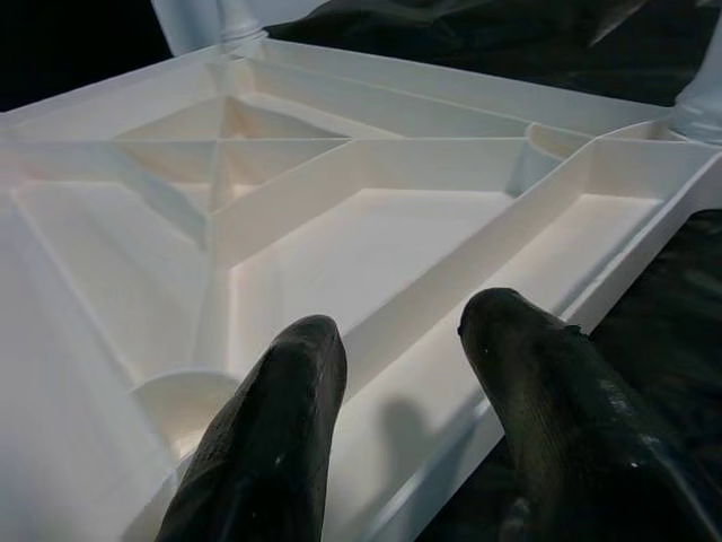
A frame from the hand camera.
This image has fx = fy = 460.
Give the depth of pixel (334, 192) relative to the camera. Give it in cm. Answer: 24.9 centimetres.
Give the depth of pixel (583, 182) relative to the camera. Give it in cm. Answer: 21.7 centimetres.
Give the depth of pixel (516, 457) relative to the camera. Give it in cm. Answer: 7.7 centimetres.
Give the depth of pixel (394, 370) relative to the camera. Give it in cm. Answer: 16.4 centimetres.
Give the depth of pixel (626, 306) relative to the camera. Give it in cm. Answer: 17.6 centimetres.
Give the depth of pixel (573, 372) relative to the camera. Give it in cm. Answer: 6.7 centimetres.
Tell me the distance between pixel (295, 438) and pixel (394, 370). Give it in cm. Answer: 10.3 centimetres.
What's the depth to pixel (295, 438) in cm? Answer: 6.3 centimetres.
